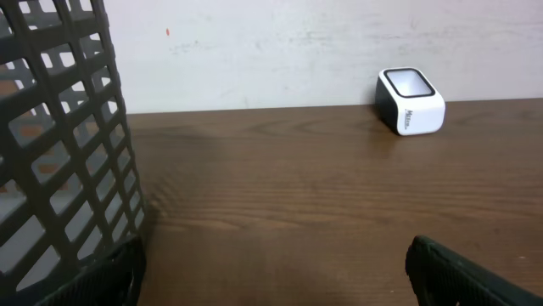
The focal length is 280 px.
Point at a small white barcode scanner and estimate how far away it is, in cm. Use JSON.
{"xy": [410, 102], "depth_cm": 45.4}
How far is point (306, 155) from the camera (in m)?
0.439
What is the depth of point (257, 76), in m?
0.572
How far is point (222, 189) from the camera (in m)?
0.372
